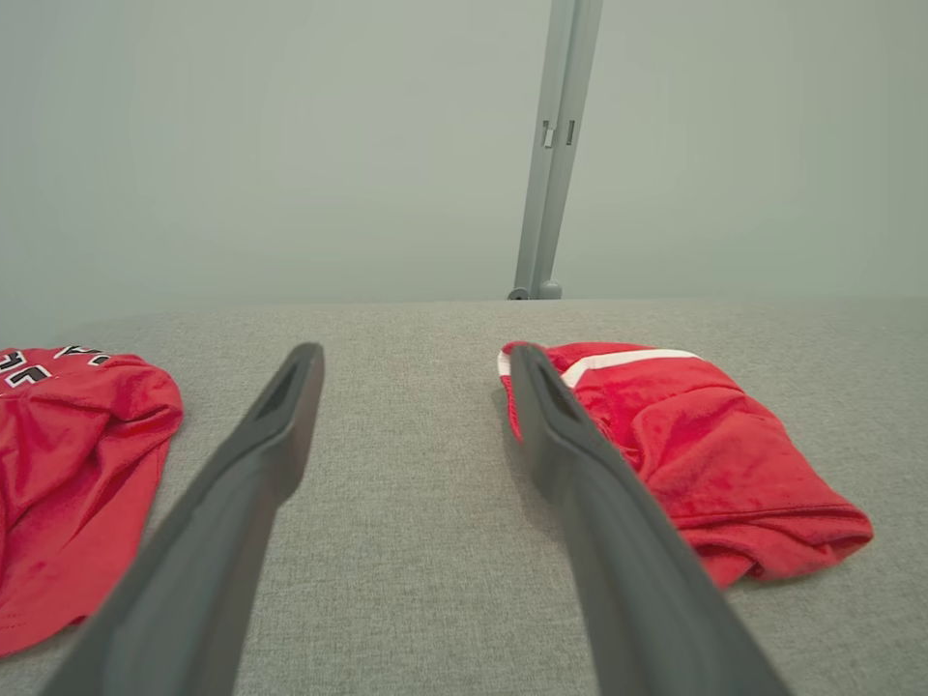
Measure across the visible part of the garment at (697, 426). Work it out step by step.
Real size ≈ 15.2 cm
Edge pixels: (635, 345), (808, 573)
Size in the image = √((808 − 635)² + (573 − 345)²) = 286 px
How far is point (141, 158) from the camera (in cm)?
65.7
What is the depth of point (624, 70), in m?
0.65
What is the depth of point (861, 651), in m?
0.20
